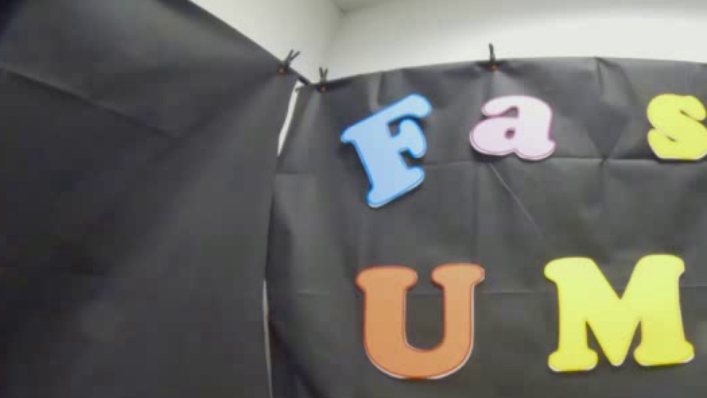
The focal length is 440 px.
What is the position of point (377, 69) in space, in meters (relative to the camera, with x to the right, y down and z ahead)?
(0.044, -0.554, 1.627)

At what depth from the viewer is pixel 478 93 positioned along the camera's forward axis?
1.35 metres

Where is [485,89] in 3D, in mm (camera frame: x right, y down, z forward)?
(383, -410, 1351)

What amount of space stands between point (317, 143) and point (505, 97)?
602 millimetres

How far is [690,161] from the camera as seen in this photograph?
0.96 metres

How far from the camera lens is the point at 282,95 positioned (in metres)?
1.44

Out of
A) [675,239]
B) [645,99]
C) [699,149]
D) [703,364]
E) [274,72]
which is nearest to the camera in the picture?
[703,364]

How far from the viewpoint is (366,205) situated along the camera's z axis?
1257 mm

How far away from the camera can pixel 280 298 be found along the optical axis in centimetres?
115.4

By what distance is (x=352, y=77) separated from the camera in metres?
1.57

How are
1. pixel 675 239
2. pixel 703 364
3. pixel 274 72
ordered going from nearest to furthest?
pixel 703 364, pixel 675 239, pixel 274 72

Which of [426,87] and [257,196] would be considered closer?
[257,196]

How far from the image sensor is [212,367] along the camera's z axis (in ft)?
3.15

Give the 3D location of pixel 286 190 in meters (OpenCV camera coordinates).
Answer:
(-0.203, -0.035, 1.317)

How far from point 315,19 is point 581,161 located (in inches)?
77.01

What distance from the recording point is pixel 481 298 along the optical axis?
97.5cm

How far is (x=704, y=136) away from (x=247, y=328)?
1394mm

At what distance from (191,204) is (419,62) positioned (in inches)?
38.05

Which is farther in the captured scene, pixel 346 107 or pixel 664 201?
pixel 346 107

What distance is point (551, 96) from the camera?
1.25 m

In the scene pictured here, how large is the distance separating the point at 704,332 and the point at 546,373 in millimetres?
399

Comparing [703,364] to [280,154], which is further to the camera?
[280,154]

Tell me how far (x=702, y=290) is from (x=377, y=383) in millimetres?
835
